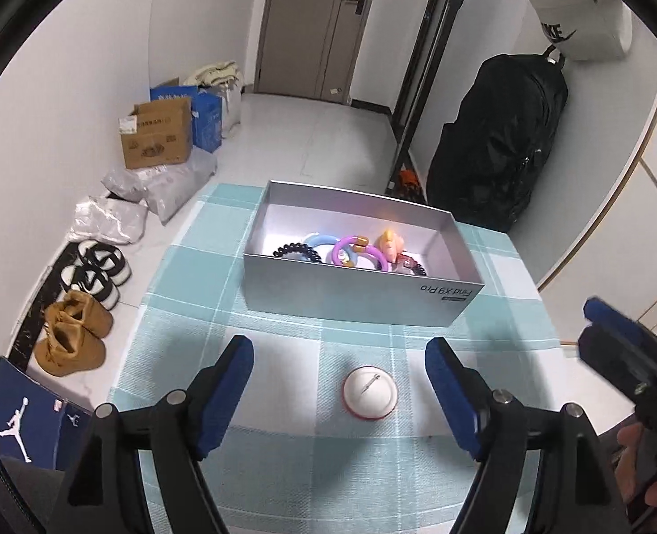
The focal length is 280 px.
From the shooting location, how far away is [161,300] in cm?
19.9

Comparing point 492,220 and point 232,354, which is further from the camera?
point 492,220

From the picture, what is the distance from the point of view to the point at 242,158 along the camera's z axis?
119.2 centimetres

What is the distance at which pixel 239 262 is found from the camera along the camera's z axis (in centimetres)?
24.4

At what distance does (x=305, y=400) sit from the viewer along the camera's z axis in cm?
17.3

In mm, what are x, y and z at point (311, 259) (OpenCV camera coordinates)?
(-14, -6, 238)

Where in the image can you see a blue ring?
[320,240]

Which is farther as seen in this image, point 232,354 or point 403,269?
point 403,269

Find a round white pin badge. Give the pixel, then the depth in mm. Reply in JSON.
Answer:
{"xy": [370, 393], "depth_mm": 180}

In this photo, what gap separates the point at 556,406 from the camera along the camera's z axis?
0.586 feet

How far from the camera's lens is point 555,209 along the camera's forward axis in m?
0.382

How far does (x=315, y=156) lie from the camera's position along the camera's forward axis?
1318 mm

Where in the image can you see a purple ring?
(360, 256)

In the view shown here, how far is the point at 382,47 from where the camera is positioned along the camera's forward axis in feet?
5.513

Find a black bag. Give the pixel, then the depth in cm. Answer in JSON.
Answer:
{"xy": [499, 146], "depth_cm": 39.2}

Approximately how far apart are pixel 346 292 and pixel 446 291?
76 mm

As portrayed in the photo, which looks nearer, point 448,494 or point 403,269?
point 448,494

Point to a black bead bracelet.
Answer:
[298,249]

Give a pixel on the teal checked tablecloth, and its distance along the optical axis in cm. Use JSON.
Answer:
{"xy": [213, 280], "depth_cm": 22.4}

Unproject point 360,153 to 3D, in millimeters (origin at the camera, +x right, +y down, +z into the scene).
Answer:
(177, -640, 1447)

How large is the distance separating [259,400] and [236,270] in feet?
0.385

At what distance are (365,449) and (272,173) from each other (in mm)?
1156

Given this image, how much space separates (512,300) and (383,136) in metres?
1.746
